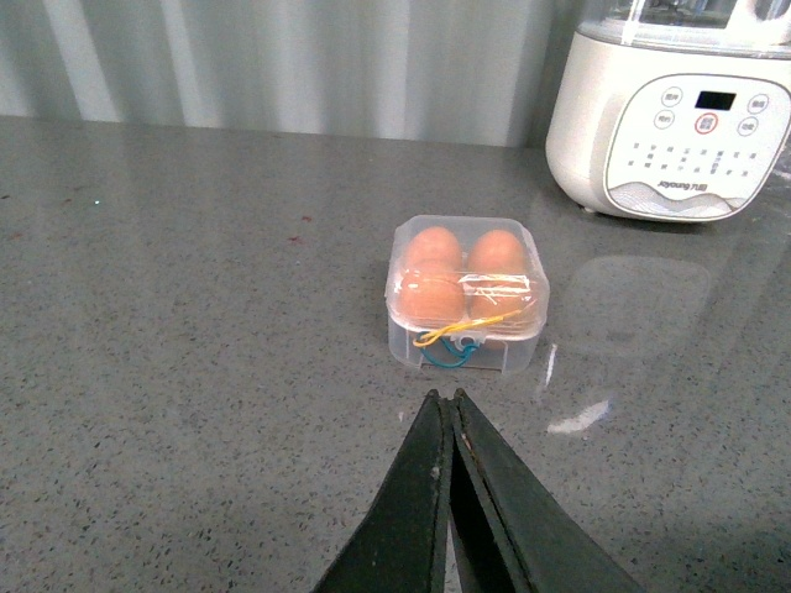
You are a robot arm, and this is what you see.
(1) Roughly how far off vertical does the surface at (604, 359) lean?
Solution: Approx. 90°.
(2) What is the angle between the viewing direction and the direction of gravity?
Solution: Approx. 56°.
